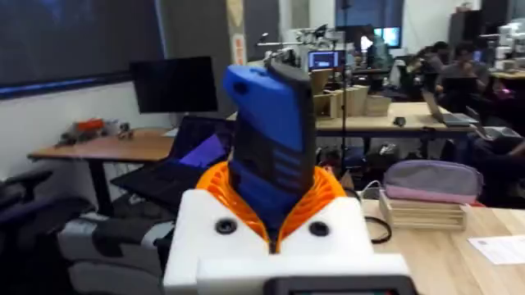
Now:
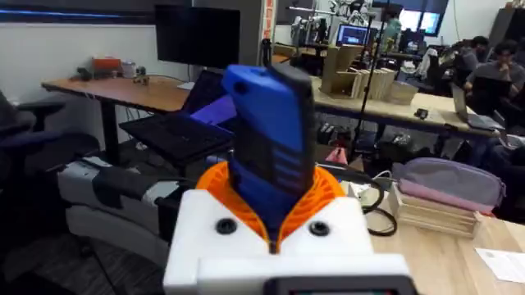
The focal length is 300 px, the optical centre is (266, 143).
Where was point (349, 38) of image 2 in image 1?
[319, 63]
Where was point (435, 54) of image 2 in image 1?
[403, 64]
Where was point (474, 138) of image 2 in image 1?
[454, 136]
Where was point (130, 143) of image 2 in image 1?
[123, 199]
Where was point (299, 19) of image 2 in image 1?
[269, 53]
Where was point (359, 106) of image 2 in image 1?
[340, 123]
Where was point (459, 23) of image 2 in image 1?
[418, 32]
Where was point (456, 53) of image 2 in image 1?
[422, 60]
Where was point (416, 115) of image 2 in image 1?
[394, 123]
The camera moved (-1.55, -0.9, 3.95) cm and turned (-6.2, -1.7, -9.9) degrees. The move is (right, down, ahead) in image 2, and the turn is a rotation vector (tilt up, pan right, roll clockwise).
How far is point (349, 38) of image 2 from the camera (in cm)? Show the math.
In image 1: (319, 63)
Lens distortion: small
Corrected for the turn = (319, 63) rotated by (6.2, 1.7, 9.9) degrees = (347, 38)
Shift in x = 347 − 349 = -2 px, too small to triangulate
Depth ≈ 441.7 cm
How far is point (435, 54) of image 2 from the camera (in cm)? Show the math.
In image 1: (403, 64)
Lens distortion: small
Corrected for the turn = (403, 64) rotated by (6.2, 1.7, 9.9) degrees = (433, 54)
Shift in x = 433 − 435 = -2 px, too small to triangulate
Depth ≈ 520.9 cm
